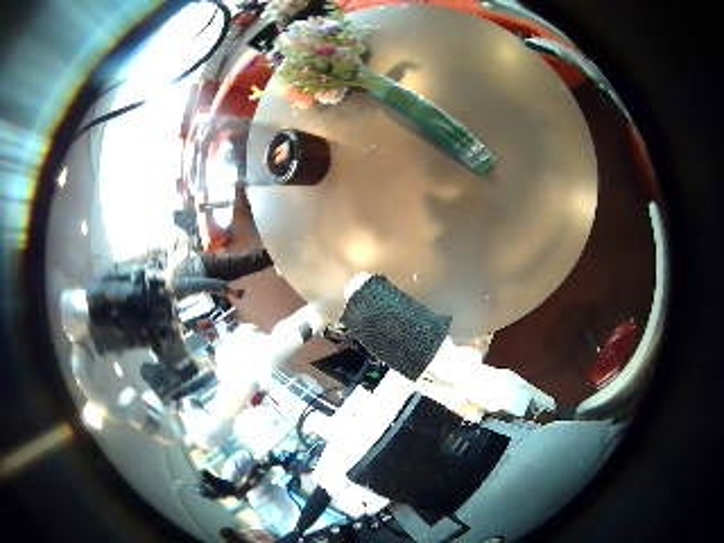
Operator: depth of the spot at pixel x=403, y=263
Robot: 0.317 m
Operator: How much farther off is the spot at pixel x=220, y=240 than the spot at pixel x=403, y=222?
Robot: 1.850 m
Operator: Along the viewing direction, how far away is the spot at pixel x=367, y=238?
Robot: 0.340 m
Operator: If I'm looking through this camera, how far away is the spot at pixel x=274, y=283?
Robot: 2.026 m
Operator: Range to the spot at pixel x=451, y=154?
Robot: 0.211 m
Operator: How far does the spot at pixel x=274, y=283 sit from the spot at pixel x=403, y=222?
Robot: 2.081 m
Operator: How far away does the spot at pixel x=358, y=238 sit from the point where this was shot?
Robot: 0.352 m
